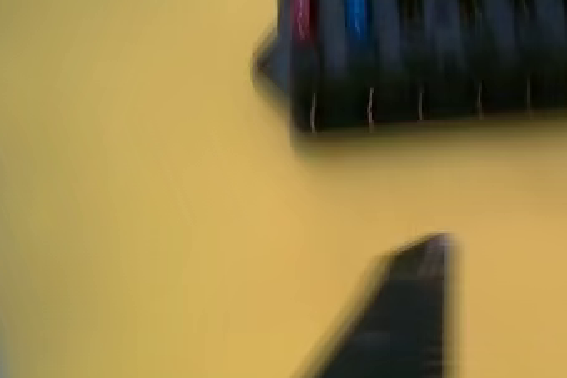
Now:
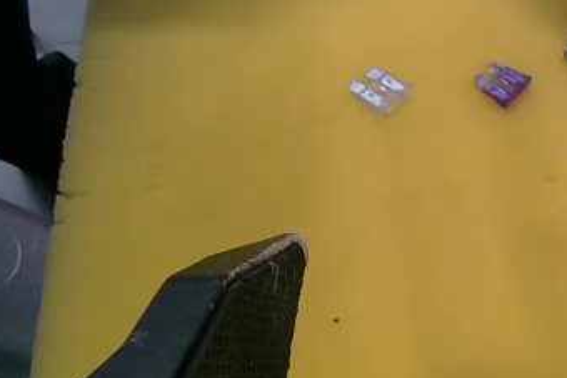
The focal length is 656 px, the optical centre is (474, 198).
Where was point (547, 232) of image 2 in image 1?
out of view
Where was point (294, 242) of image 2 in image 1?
on the gripper
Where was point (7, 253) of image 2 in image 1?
out of view
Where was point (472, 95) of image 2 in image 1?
out of view
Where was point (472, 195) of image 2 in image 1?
out of view
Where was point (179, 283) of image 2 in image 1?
on the gripper
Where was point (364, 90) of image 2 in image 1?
out of view
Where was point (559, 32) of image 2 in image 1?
out of view
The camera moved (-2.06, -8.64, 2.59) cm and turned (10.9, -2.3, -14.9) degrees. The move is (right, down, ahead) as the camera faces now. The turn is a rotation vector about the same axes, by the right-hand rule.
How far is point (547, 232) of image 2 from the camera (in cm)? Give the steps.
In image 1: out of view, so can't triangulate
Estimated depth ≈ 22.8 cm
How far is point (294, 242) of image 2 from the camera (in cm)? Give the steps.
In image 1: it moves with the camera, so can't triangulate
Estimated depth ≈ 10.0 cm
